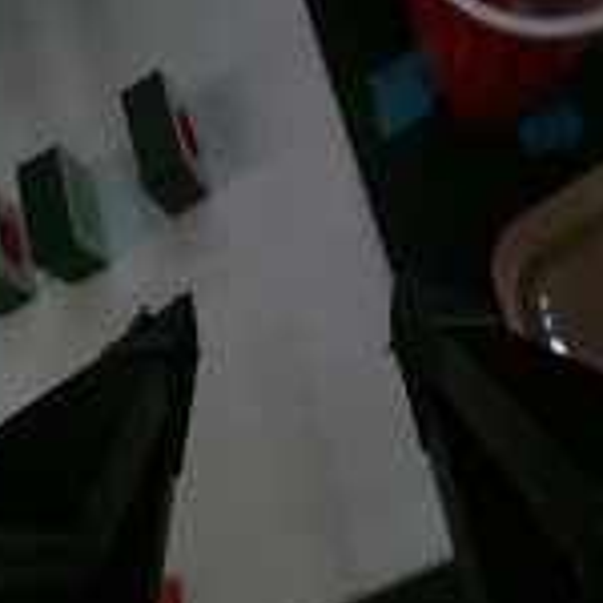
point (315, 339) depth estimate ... 11 inches.
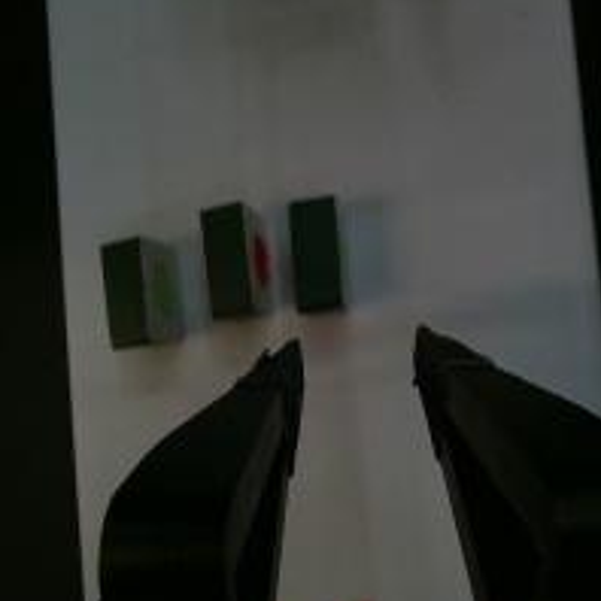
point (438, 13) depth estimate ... 9 inches.
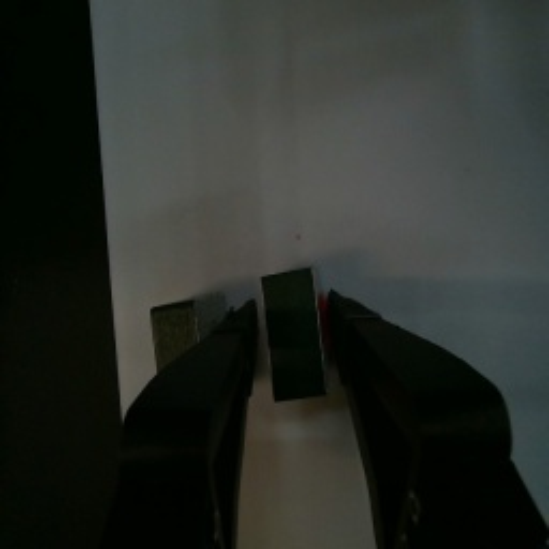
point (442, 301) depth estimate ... 6 inches.
